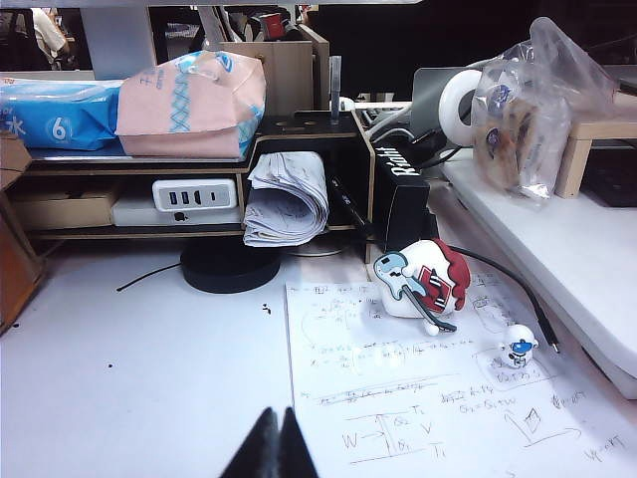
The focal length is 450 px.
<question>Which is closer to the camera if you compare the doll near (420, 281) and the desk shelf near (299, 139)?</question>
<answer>The doll</answer>
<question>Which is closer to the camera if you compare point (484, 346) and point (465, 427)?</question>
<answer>Point (465, 427)</answer>
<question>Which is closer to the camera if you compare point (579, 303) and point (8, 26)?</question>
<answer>Point (579, 303)</answer>
